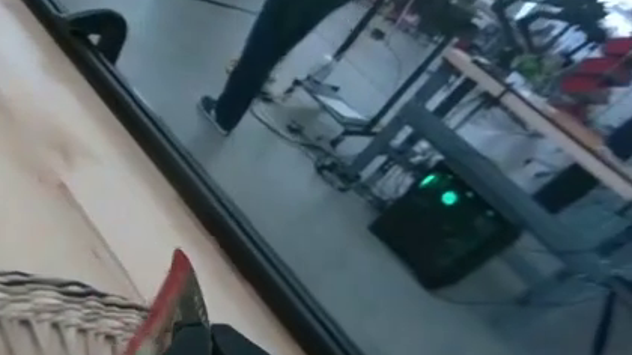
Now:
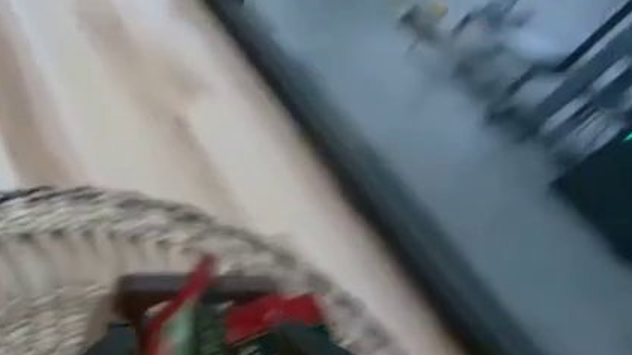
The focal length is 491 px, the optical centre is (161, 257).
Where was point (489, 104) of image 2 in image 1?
[316, 159]
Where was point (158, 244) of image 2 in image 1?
[52, 328]
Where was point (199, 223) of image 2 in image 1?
[93, 301]
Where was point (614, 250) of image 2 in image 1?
[419, 280]
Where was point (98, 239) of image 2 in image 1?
out of view
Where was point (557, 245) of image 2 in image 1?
[380, 279]
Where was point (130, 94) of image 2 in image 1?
[7, 159]
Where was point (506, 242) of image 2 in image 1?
[342, 279]
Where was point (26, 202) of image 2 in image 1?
out of view
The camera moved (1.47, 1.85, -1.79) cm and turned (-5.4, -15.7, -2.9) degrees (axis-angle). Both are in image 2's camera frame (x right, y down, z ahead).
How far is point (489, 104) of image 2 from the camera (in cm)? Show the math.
Match in image 1: (316, 159)
Lens distortion: small
Without the rotation = (316, 159) rotated by (5.4, 15.7, 2.9) degrees = (496, 105)
Shift in x = 496 - 489 = 7 px, too small to triangulate
Estimated depth ≈ 249.4 cm
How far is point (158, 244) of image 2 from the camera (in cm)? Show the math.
Match in image 1: (52, 328)
Lens distortion: small
Without the rotation = (52, 328) rotated by (5.4, 15.7, 2.9) degrees = (187, 278)
Shift in y = 278 - 244 = 34 px
Pixels from centre = 278 - 257 = 21 px
Depth = (focal length × move down - pixels from centre × move ahead) / shift = (491 × 1.85 - 21 × (-1.79)) / 34 = (908.35 - (-37.59)) / 34 = 945.94 / 34 = 27.8 cm
